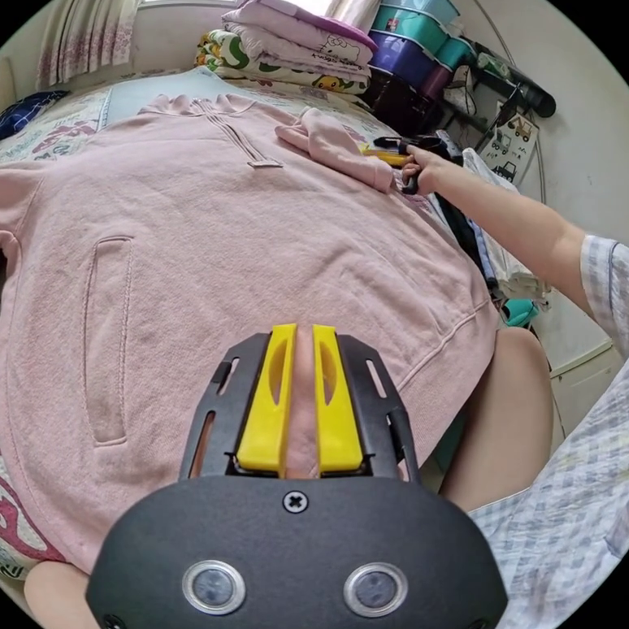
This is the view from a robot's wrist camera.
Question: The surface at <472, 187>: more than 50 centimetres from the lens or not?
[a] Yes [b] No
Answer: [b]

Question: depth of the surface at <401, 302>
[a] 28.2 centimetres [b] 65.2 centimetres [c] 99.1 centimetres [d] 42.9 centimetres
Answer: [a]

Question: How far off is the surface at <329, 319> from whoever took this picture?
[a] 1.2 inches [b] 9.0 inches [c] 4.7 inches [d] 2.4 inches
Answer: [b]

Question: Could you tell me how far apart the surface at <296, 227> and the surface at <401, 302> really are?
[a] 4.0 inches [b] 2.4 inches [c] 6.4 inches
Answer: [c]

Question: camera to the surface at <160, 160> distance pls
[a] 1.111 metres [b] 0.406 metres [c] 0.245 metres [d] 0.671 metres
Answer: [c]

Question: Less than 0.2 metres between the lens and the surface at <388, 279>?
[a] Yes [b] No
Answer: [b]

